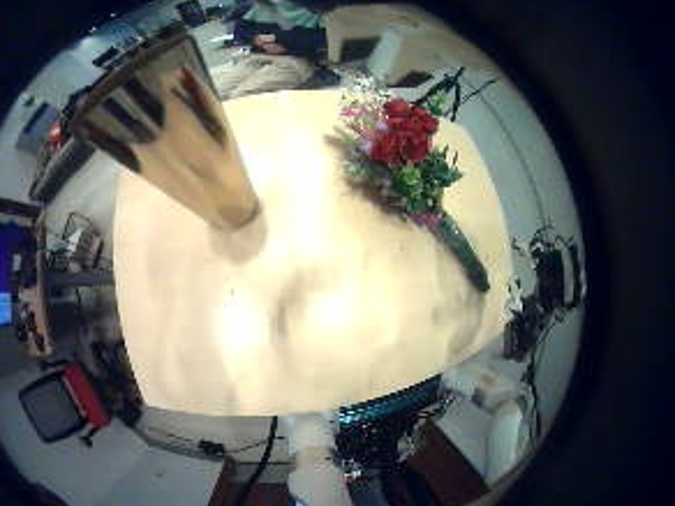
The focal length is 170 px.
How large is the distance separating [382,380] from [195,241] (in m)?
0.473

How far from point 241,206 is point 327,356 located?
0.965 feet

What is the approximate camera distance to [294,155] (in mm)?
331

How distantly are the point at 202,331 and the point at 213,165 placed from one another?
0.933 feet

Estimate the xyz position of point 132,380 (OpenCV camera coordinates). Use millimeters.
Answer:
(-1459, 966, 424)

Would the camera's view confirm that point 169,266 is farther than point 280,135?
No

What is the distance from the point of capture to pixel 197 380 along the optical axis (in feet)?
0.656

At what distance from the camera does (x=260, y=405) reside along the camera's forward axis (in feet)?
0.764

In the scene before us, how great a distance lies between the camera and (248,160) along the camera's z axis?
0.988 ft

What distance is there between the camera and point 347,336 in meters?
0.306

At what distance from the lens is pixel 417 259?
37.4cm

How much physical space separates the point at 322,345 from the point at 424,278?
0.253 m

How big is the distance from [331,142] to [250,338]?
436 millimetres

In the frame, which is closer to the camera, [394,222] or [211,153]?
[211,153]

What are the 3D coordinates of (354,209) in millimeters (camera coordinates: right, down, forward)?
(35, -84, 346)

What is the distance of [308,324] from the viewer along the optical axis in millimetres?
287

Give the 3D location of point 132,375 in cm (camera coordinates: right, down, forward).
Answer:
(-147.8, 93.7, 44.7)

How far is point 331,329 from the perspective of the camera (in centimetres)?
29.8

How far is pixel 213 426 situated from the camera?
618 millimetres

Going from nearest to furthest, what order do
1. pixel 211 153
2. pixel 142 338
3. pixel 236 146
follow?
pixel 211 153 < pixel 236 146 < pixel 142 338

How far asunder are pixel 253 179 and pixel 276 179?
0.045 m

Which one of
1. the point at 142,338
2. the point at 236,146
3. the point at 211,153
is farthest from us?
the point at 142,338

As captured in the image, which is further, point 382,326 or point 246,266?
point 382,326
